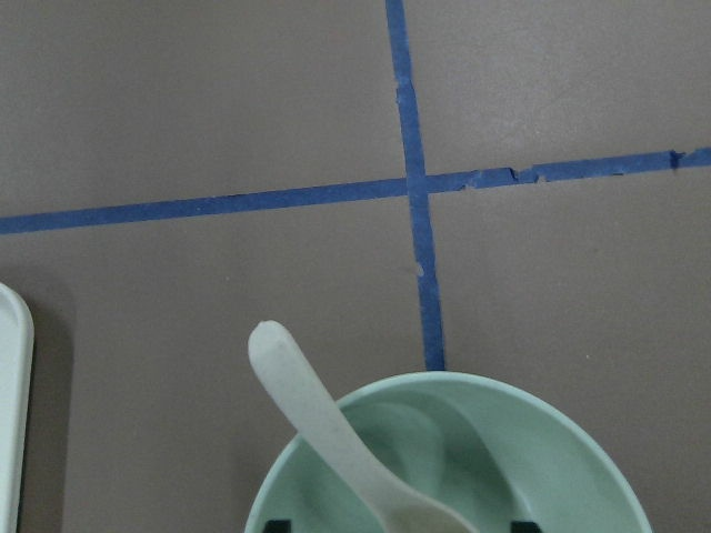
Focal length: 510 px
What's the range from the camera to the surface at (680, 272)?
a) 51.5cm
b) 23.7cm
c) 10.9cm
b
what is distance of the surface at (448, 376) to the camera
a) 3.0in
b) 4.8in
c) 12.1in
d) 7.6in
d
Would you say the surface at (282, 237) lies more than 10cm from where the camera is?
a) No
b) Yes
b
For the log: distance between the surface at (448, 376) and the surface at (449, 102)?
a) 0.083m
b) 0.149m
b
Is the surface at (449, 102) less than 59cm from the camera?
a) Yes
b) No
a
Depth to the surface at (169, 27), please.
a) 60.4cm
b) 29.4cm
b
